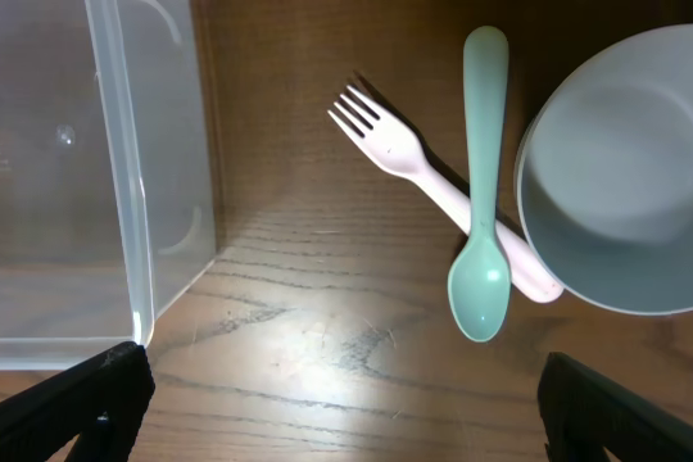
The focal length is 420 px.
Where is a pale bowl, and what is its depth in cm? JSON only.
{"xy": [643, 173], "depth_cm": 21.5}
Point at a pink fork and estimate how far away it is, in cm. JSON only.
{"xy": [420, 167], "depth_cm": 22.3}
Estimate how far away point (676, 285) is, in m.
0.194
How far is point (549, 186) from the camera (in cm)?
22.2
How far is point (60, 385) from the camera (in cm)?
7.0
